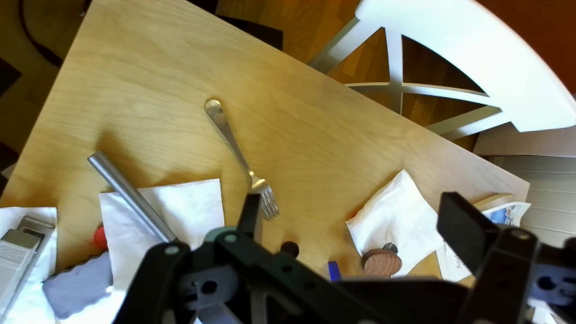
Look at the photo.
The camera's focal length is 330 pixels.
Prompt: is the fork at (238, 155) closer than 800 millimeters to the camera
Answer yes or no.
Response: yes

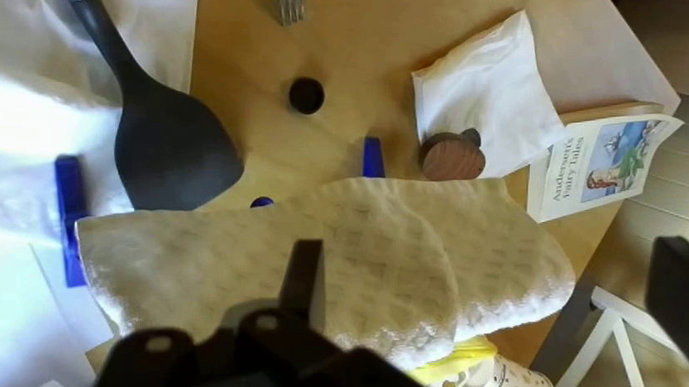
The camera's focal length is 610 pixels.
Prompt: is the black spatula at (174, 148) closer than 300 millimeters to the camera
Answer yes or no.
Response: no

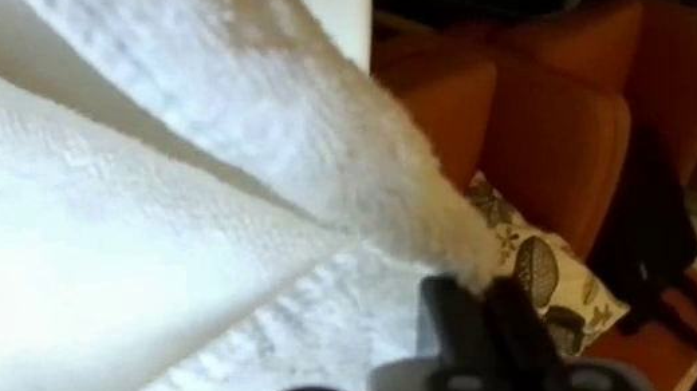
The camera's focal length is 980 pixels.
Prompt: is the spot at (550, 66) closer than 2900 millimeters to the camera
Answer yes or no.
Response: yes

